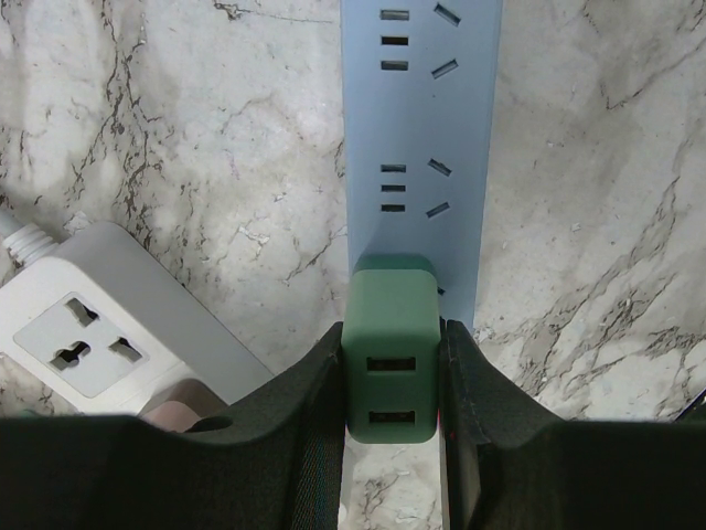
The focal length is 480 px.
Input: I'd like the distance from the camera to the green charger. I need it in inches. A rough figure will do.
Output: The range from the camera to the green charger is 5 in.
